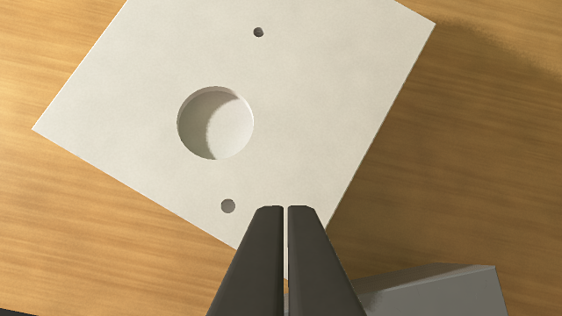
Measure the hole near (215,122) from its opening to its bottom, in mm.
5

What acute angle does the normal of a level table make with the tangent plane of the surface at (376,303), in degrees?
90

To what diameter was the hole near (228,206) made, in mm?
5

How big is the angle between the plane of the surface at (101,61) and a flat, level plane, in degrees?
0

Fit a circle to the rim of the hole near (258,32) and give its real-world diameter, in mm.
4

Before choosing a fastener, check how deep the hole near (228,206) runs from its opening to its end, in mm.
3

